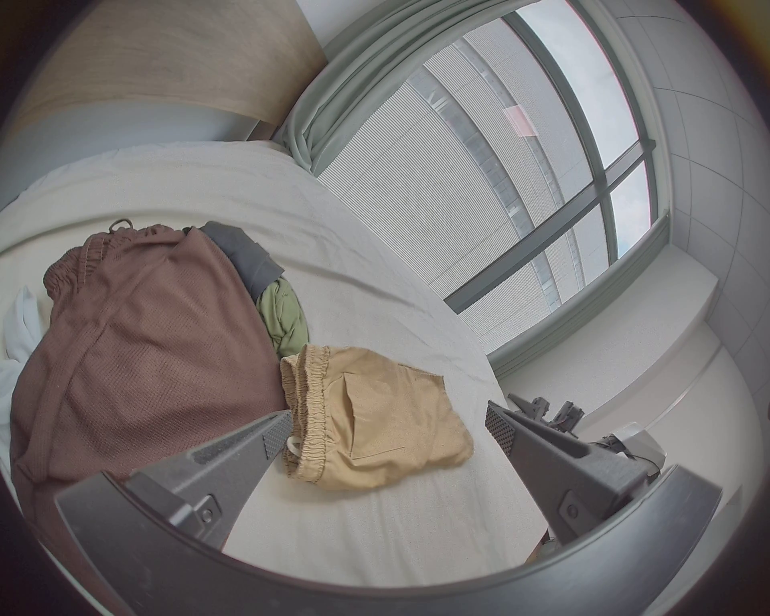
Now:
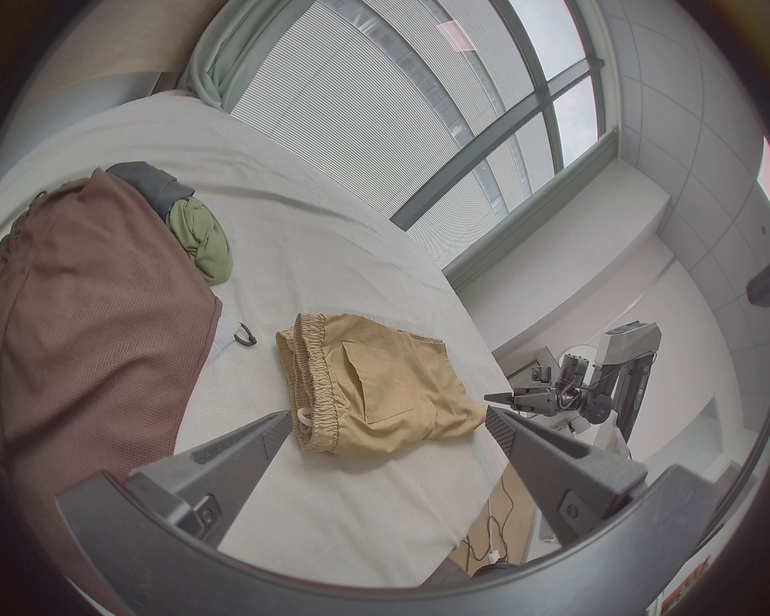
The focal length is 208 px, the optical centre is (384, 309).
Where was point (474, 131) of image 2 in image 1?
[534, 222]
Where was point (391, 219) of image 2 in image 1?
[445, 300]
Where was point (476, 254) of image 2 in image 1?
[524, 344]
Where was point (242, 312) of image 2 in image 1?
hidden
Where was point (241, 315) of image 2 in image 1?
hidden
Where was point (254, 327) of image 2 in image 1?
hidden
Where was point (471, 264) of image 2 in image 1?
[517, 353]
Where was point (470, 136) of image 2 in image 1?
[529, 226]
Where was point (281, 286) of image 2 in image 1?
hidden
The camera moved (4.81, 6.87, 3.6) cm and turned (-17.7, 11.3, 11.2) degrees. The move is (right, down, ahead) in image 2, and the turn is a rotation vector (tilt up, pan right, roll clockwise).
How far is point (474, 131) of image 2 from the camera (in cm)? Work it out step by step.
In image 1: (534, 222)
Lens distortion: too large to triangulate
Depth ~ 114.0 cm
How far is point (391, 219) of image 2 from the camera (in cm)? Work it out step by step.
In image 1: (445, 300)
Lens distortion: small
Corrected for the turn = (445, 300) rotated by (17.7, -11.3, -11.2) degrees = (396, 226)
Parallax in y = 226 - 219 = 7 px, too small to triangulate
Depth ~ 156.1 cm
